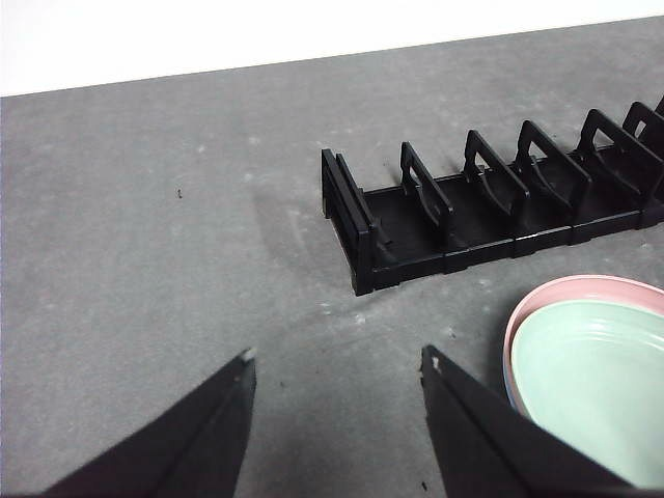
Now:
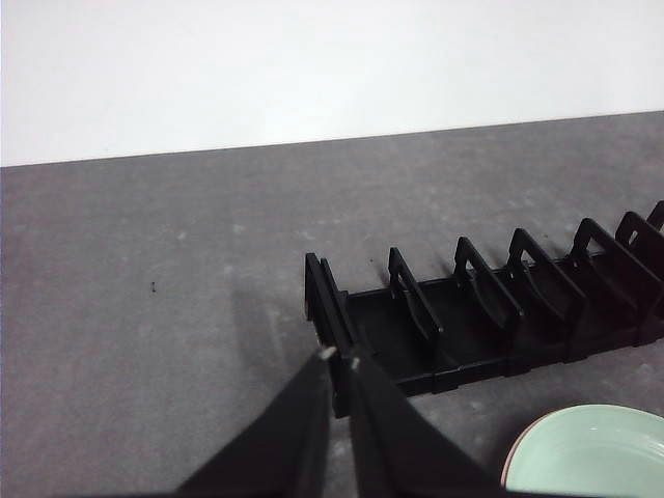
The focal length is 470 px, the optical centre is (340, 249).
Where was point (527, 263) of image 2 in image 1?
[535, 157]
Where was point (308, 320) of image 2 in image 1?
[326, 217]
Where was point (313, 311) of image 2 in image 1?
[331, 207]
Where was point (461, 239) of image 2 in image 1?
[470, 132]
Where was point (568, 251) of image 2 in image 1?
[575, 146]
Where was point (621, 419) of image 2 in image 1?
[620, 285]
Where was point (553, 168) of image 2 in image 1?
[564, 73]
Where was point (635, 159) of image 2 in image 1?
[646, 62]
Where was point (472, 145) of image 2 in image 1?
[482, 55]
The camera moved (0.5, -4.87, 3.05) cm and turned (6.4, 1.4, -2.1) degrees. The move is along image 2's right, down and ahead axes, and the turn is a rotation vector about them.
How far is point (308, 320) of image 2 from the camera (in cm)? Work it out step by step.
Same point in image 1: (326, 217)
Lens distortion: small
Corrected for the turn = (326, 217) rotated by (-6.4, -1.4, 2.1) degrees = (315, 269)
Shift in y = 269 − 320 = -51 px
Pixels from centre = 269 − 249 = 20 px
Depth = (focal length × move down − pixels from centre × move ahead) / shift = (470 × (-4.87) − 20 × 3.05) / (-51) = (-2288.9 − 61) / (-51) = -2349.9 / (-51) = 46.1 cm
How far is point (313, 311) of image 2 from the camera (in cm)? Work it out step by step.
Same point in image 1: (331, 207)
Lens distortion: small
Corrected for the turn = (331, 207) rotated by (-6.4, -1.4, 2.1) degrees = (320, 259)
Shift in y = 259 − 311 = -52 px
Pixels from centre = 259 − 249 = 10 px
Depth = (focal length × move down − pixels from centre × move ahead) / shift = (470 × (-4.87) − 10 × 3.05) / (-52) = (-2288.9 − 30.5) / (-52) = -2319.4 / (-52) = 44.6 cm
